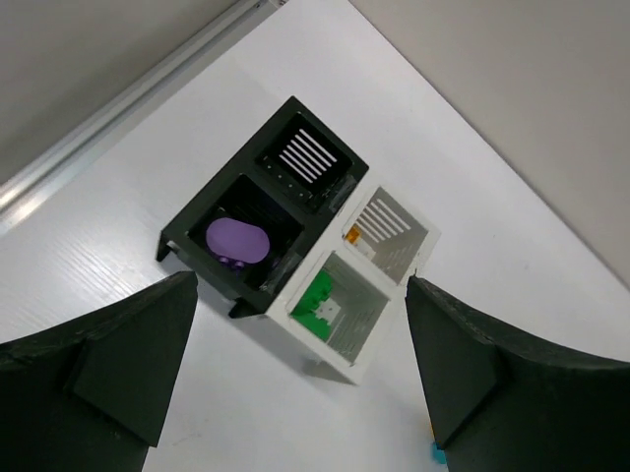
From where the picture was taken, the black container seen at [291, 159] is about 450 mm away.
Laterally, the black container seen at [291, 159] lies away from the gripper tips by 23 mm to the left.
